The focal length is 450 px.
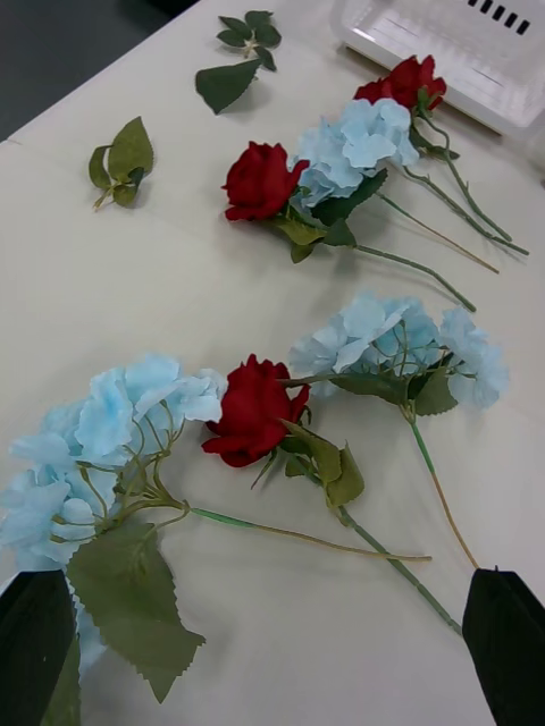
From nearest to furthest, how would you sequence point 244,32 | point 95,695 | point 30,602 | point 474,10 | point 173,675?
point 30,602 < point 173,675 < point 95,695 < point 244,32 < point 474,10

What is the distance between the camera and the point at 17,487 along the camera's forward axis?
0.245m

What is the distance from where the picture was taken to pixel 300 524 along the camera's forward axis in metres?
0.343

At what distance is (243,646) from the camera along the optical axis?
0.970 feet

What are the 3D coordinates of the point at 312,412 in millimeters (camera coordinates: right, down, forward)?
(37, 43, 390)

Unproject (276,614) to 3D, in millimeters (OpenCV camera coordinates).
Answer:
(5, 176, 310)

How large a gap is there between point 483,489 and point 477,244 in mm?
324

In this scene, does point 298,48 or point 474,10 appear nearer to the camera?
point 298,48

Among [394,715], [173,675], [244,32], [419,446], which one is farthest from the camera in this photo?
[244,32]

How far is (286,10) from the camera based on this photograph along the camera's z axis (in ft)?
2.315

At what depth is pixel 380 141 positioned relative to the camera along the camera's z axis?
1.445 ft

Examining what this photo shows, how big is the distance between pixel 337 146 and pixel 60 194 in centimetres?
27.7

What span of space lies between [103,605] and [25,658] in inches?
6.75

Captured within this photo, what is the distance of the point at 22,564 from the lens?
0.269 m

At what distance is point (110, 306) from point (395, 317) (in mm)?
238

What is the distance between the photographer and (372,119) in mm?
459

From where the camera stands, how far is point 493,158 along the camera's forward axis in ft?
2.241

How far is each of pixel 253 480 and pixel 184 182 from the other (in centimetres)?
32.1

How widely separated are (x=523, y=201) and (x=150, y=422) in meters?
0.641

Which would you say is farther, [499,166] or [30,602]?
[499,166]

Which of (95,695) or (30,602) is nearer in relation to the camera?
(30,602)

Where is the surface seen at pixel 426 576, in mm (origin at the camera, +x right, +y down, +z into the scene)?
(124, 170, 352)

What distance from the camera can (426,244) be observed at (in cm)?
54.0
